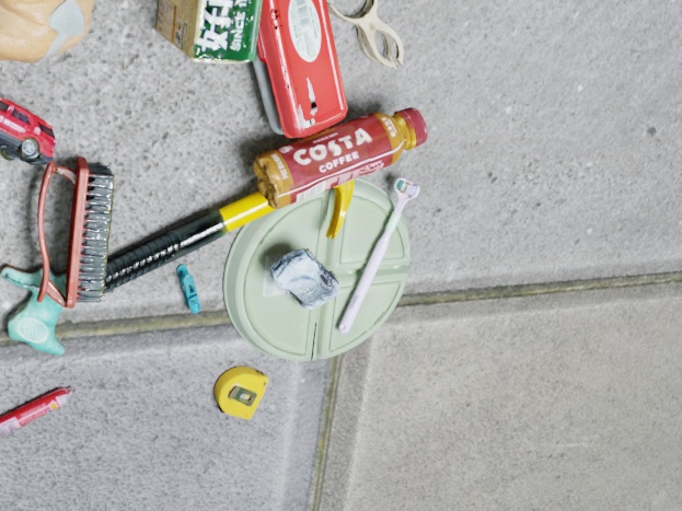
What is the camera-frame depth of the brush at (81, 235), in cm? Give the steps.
Edge pixels: (79, 157), (66, 308)
True span across the view ≈ 14.6 cm
Span in pixels = √((79 − 66)² + (308 − 157)²) = 152 px
Focal length ≈ 1000 px
Distance = focal length × true span ÷ span in pixels = 1000 × 14.6 ÷ 152 = 96.1 cm
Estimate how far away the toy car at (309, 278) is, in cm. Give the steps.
Edge pixels: (281, 256), (329, 301)
True span across the view ≈ 6.9 cm
Span in pixels = √((329 − 281)² + (301 − 256)²) = 66 px
Distance = focal length × true span ÷ span in pixels = 1000 × 6.9 ÷ 66 = 104.5 cm
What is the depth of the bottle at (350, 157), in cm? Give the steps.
Edge pixels: (258, 187), (425, 121)
True span across the view ≈ 17.9 cm
Span in pixels = √((425 − 258)² + (187 − 121)²) = 180 px
Distance = focal length × true span ÷ span in pixels = 1000 × 17.9 ÷ 180 = 99.4 cm
